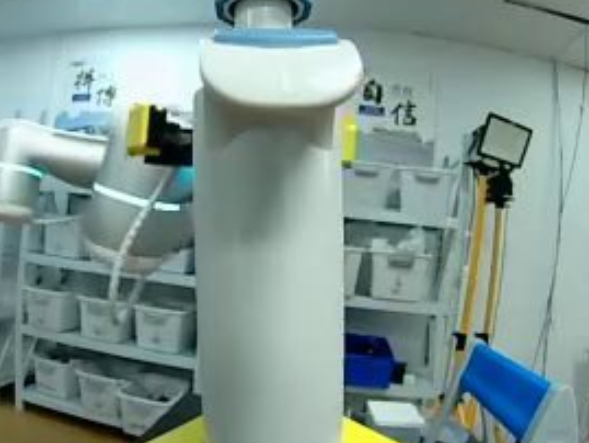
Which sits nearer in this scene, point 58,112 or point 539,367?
point 539,367

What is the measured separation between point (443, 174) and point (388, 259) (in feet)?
1.646

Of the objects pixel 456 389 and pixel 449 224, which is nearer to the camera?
pixel 456 389

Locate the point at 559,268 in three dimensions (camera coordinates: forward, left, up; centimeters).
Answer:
(262.5, -171.4, -27.7)

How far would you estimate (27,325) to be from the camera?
2295 millimetres

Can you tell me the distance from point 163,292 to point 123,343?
43.4 centimetres

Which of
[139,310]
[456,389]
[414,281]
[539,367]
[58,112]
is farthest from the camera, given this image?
[58,112]

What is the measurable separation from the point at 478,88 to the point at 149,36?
2.244 m

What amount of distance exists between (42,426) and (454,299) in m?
2.308

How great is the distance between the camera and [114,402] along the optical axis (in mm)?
2176

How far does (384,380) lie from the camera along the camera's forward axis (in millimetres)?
2068

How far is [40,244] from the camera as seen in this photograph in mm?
2534

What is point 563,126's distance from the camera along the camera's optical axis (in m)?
2.692

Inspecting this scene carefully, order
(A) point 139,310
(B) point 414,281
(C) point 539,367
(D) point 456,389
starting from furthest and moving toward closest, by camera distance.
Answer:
(C) point 539,367 → (A) point 139,310 → (B) point 414,281 → (D) point 456,389

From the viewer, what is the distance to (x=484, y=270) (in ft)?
8.526

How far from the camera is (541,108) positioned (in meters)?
2.714

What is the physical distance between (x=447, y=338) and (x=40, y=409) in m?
2.371

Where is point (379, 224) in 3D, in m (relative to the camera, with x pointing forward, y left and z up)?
(2.524, -0.471, -0.015)

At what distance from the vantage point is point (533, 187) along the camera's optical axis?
2.669 metres

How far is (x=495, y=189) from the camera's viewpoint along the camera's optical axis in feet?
7.080

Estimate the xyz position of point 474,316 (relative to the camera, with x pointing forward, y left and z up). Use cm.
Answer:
(256.8, -107.4, -55.3)

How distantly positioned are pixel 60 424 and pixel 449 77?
10.414 feet

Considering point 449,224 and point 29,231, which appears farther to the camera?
point 29,231
